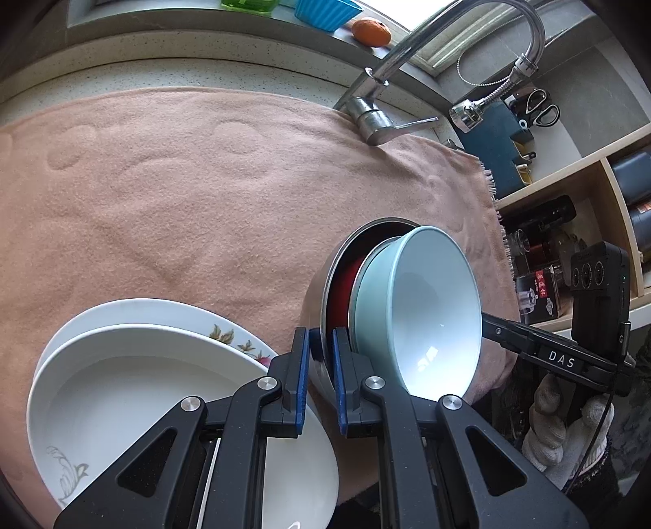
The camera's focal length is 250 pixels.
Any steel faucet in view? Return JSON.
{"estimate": true}
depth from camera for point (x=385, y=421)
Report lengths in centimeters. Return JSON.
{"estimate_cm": 6.0}
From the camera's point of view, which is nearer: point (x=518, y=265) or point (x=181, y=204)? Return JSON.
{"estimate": "point (x=181, y=204)"}
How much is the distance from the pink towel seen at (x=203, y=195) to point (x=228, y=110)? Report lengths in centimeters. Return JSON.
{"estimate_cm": 10.8}
